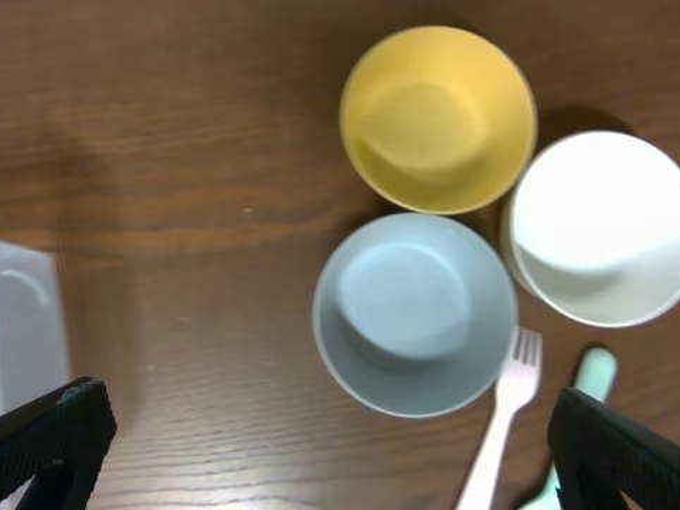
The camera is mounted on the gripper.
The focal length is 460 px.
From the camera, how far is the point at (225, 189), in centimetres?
Approximately 31.7 centimetres.
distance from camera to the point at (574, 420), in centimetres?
That's 8.7 centimetres.
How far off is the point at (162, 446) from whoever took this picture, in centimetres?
Roughly 30.2 centimetres from the viewpoint.
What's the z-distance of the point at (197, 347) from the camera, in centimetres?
It's 30.8 centimetres away.
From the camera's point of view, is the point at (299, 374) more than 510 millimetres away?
No
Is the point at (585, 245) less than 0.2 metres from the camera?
No
